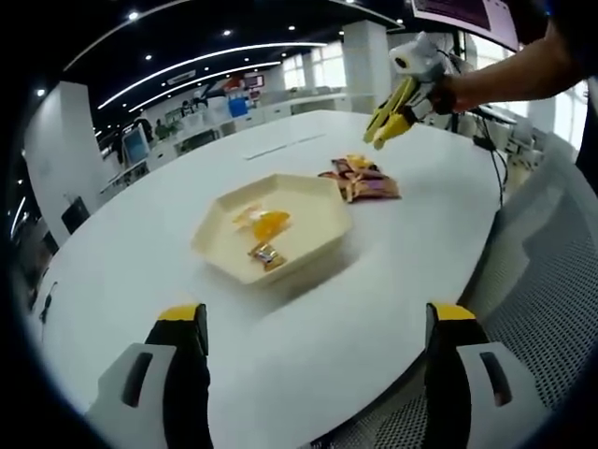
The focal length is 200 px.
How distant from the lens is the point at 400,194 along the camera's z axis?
1.004ft

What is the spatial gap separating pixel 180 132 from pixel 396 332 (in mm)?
2668

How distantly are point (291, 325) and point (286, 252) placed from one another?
9.1 centimetres

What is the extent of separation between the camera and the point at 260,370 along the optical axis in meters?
0.128

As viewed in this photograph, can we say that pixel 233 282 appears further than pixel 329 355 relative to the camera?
Yes

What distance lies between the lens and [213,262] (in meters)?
0.200

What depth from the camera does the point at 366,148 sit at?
1.621ft

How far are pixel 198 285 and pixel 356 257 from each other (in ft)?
0.638

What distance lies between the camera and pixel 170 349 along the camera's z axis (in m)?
0.053

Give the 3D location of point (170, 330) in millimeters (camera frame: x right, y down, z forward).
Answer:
(-66, 50, 63)

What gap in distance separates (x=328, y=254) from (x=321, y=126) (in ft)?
2.297

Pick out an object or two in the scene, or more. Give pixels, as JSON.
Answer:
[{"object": "cream hexagonal tray", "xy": [323, 238]}]

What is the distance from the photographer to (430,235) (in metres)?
0.225

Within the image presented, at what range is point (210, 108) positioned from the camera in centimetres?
192.9

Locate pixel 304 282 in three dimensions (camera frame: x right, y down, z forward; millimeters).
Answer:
(-9, 62, 200)

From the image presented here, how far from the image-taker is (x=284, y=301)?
18.3 cm

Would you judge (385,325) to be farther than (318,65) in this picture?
No

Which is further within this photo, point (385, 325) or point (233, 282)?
point (233, 282)
